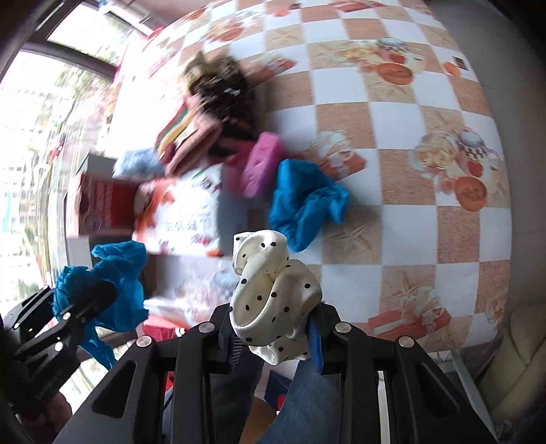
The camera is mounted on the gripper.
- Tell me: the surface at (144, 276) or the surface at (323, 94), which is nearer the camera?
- the surface at (323, 94)
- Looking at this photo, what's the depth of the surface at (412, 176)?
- about 7.3 inches
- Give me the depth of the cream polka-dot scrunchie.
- about 3.4 inches
